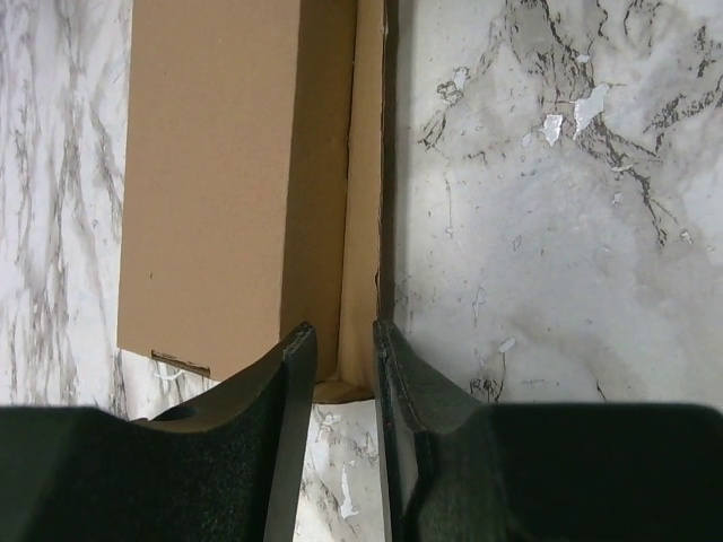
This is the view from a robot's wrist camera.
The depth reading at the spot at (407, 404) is 0.079 meters.
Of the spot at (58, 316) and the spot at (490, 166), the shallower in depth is the spot at (490, 166).
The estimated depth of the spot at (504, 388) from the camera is 0.138 meters.
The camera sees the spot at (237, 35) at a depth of 0.173 meters.
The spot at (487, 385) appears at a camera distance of 0.141 meters.
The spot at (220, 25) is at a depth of 0.180 meters.
